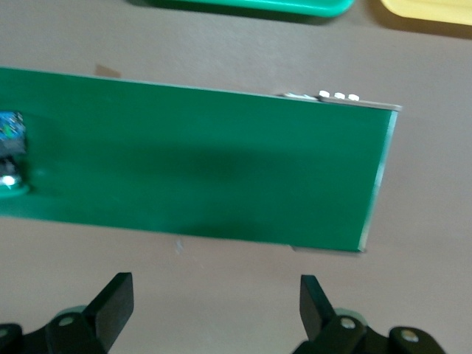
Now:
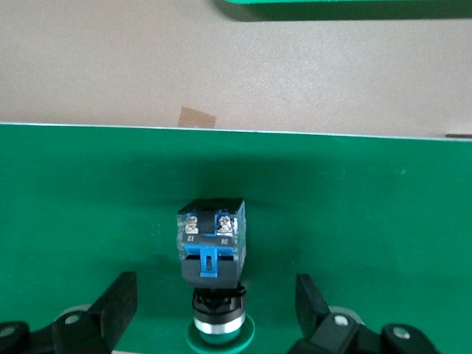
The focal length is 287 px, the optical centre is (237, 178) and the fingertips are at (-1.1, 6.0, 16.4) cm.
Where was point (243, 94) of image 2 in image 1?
[140, 58]
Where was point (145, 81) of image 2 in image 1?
[69, 43]
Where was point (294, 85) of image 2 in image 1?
[173, 55]
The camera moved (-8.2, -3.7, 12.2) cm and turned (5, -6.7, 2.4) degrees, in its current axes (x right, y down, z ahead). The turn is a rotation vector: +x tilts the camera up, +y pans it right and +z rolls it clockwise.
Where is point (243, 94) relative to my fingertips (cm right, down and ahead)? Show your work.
Match in image 1: (140, 58)
Lens distortion: small
Corrected for the turn = (140, 58) rotated by (-5, 6.7, -2.4) degrees = (174, 93)
Disparity in x = 174 - 243 = -69 px
Pixels from centre = 174 - 237 = -63 px
Depth = (focal length * move right - pixels from centre * move ahead) / disparity = (287 * (-8.2) - (-63) * 12.2) / (-69) = (-2353.4 - (-768.6)) / (-69) = -1584.8 / (-69) = 23.0 cm
Right of the camera = (x - centre x) * depth / focal length = (243 - 237) * 23.0 / 287 = 0.5 cm
Down from the camera = (y - centre y) * depth / focal length = (94 - 178) * 23.0 / 287 = -6.7 cm
Offset = (right, down, depth) - fingertips = (0.5, -6.7, 23.0) - (-1.1, 6.0, 16.4) = (1.6, -12.7, 6.6) cm
Would closing now pinch that exact spot? no
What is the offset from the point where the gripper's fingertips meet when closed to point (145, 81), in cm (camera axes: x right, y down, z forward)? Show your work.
Match in image 1: (69, 43)
Lens distortion: small, but the shift is too small to rely on once the turn is undone
Depth by eye ≈ 22.7 cm
Right of the camera = (x - centre x) * depth / focal length = (145 - 237) * 22.7 / 287 = -7.3 cm
Down from the camera = (y - centre y) * depth / focal length = (81 - 178) * 22.7 / 287 = -7.7 cm
Offset = (right, down, depth) - fingertips = (-7.3, -7.7, 22.7) - (-1.1, 6.0, 16.4) = (-6.2, -13.7, 6.3) cm
Would closing now pinch that exact spot? no
